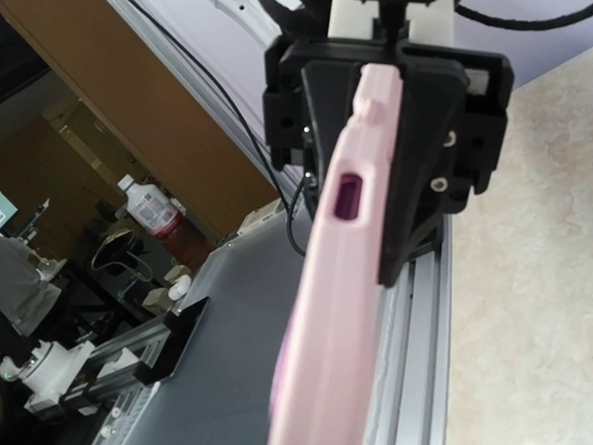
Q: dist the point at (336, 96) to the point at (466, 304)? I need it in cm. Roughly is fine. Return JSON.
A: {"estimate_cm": 30}
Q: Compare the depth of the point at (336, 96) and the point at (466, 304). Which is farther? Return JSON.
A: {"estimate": "point at (466, 304)"}
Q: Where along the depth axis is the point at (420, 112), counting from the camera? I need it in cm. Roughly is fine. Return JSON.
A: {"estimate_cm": 16}
